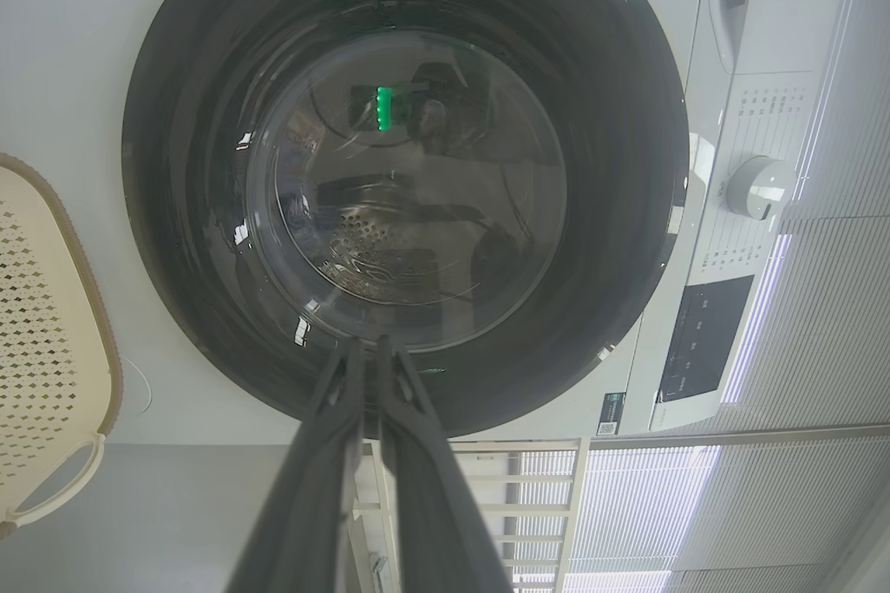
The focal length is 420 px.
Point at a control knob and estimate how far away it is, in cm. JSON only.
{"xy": [758, 186], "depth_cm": 40.1}
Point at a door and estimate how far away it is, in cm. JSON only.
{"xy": [191, 186], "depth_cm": 37.2}
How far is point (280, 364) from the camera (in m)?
0.443
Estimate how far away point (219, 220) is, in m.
0.390
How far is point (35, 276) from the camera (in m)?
0.416
